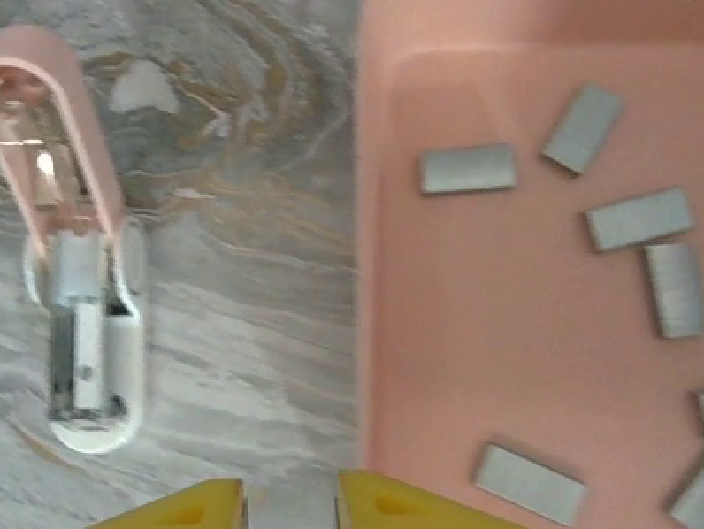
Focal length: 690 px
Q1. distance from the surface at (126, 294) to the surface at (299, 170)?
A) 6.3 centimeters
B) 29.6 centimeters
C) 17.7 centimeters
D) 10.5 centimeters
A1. A)

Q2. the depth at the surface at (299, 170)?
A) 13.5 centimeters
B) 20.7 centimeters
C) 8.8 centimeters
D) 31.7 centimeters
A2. B)

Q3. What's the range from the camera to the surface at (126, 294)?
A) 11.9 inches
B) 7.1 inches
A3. B)

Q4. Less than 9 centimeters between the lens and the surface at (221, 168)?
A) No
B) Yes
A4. A)

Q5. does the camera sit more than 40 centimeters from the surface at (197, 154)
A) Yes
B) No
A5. B)

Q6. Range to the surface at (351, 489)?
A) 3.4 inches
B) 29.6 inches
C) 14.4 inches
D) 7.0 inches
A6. A)

